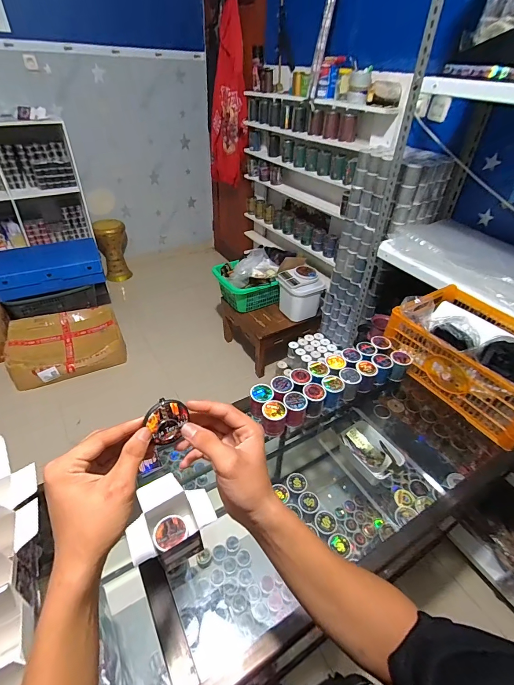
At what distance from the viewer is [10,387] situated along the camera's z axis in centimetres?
191.2

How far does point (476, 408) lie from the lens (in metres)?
0.799

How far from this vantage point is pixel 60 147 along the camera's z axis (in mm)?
2204

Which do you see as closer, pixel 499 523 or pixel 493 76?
pixel 493 76

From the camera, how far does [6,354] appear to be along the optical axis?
6.469 ft

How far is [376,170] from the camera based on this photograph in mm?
1262

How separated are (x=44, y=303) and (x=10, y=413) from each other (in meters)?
0.747

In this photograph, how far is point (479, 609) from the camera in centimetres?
128.5

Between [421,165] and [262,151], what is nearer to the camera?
[421,165]

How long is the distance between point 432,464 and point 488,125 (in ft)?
4.247

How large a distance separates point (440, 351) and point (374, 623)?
659 millimetres

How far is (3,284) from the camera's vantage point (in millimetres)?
2037

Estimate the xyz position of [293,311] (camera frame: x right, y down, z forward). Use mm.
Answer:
(205, -178, 1864)

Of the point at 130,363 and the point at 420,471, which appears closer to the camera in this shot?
the point at 420,471

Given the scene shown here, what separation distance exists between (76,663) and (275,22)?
2.492m

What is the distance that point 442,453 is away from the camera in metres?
1.045

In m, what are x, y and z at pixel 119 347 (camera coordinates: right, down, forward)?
(-0.880, 0.029, 2.106)

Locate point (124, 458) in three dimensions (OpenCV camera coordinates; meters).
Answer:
(-0.119, 0.105, 0.298)

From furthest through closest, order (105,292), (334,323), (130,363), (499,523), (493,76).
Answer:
1. (105,292)
2. (130,363)
3. (334,323)
4. (499,523)
5. (493,76)

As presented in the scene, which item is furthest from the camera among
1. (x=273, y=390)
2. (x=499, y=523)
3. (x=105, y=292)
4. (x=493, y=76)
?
(x=105, y=292)

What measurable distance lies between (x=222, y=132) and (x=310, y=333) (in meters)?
1.617

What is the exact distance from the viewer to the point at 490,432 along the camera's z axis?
31.02 inches

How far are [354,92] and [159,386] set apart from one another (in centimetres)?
180.0
